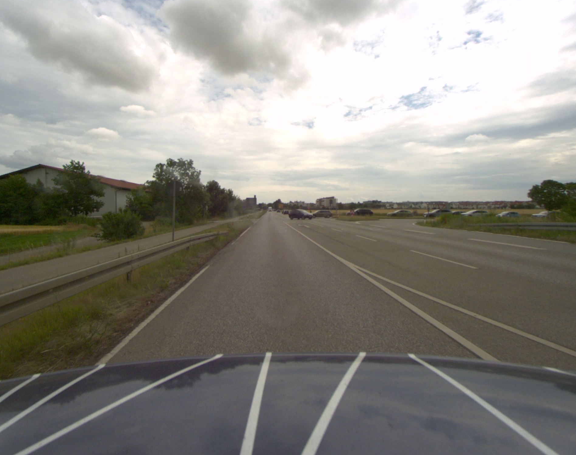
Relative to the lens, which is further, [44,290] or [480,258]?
[480,258]

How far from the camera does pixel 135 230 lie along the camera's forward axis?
59.3 ft

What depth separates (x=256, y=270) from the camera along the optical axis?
7.86 metres

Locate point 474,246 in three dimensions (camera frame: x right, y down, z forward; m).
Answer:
(7.23, 0.72, 11.48)

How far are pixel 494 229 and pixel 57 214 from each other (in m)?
44.5

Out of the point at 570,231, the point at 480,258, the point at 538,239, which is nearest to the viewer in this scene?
the point at 480,258

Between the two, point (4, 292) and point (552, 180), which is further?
point (552, 180)

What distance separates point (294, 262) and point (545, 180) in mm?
78855

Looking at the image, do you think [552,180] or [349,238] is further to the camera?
[552,180]

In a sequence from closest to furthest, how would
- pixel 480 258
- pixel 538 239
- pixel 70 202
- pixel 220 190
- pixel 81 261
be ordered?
1. pixel 480 258
2. pixel 81 261
3. pixel 538 239
4. pixel 70 202
5. pixel 220 190

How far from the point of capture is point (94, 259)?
10874 millimetres

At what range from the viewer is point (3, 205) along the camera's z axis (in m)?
32.2

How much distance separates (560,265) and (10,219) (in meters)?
49.0

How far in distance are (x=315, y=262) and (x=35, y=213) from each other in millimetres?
43131

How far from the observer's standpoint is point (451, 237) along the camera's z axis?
48.8 feet

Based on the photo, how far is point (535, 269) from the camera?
24.8 ft

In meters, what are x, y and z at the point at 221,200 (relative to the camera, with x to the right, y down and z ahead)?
(-14.26, -5.70, 57.38)

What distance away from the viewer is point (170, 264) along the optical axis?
7.36 metres

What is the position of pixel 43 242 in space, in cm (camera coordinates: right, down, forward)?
(-1826, 110, 1951)

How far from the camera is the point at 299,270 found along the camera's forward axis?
25.3ft

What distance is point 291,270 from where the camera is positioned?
774 centimetres

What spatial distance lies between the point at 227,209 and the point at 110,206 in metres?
25.3

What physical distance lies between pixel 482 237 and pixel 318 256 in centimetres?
997
